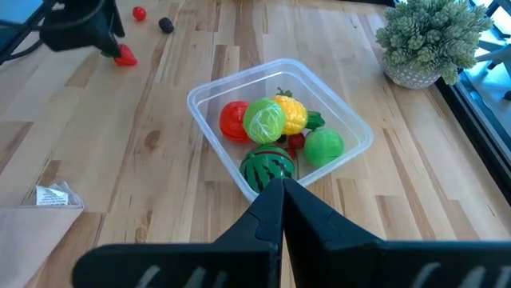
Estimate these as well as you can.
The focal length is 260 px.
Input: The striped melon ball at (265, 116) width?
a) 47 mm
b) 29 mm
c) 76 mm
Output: a
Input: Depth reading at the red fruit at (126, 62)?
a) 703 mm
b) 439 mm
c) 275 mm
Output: b
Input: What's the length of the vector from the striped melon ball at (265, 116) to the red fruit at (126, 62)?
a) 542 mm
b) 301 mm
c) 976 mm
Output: b
